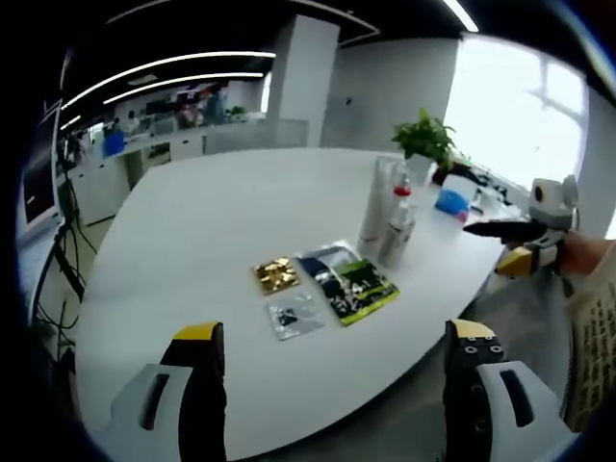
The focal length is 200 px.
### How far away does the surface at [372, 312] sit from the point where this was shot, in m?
approximately 0.277 metres

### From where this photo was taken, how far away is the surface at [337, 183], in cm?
approximately 69.4 centimetres

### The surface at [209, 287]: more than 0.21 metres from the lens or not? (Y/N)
Y

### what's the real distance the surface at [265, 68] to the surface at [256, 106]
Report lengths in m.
approximately 1.127 metres

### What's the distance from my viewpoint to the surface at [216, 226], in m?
approximately 0.391 metres

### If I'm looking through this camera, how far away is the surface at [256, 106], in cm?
approximately 444.7 centimetres

